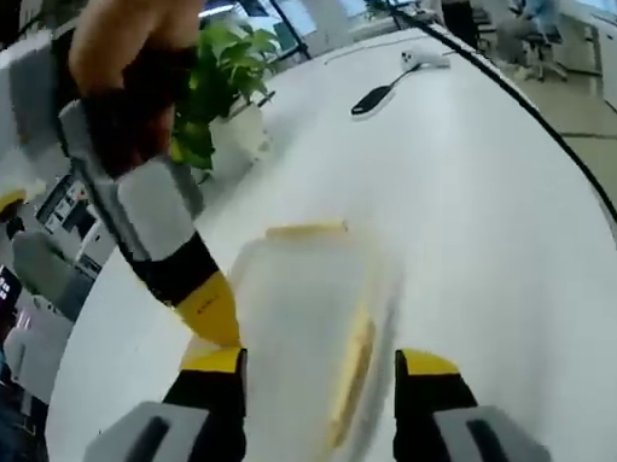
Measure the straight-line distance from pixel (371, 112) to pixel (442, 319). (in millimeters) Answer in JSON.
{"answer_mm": 385}
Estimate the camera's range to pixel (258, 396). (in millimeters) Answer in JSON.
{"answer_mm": 181}
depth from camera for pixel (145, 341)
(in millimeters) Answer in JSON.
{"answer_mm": 307}
